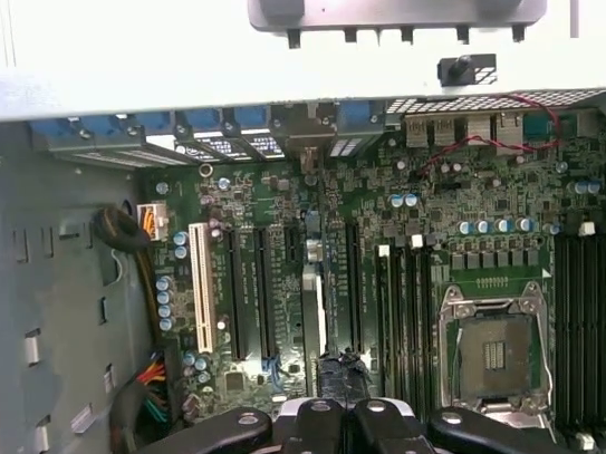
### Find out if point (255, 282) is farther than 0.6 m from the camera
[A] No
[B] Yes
[A] No

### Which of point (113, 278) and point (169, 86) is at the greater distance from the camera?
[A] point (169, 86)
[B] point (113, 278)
[B] point (113, 278)

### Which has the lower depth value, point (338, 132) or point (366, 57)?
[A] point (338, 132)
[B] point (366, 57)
[B] point (366, 57)

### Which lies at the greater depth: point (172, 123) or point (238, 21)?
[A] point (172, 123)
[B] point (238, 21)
[B] point (238, 21)

